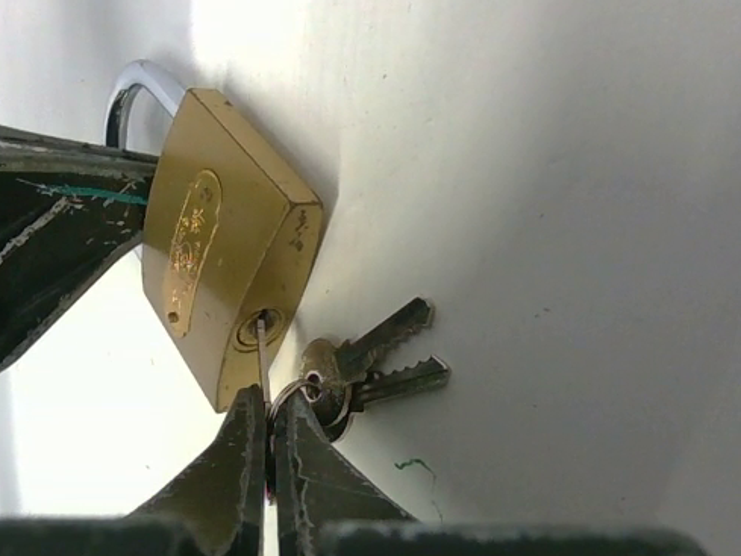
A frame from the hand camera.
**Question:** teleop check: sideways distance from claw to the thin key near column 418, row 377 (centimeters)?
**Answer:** right by 2.9 cm

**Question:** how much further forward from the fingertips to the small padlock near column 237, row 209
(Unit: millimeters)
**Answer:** 31 mm

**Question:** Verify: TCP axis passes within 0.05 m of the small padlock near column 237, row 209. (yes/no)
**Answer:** yes

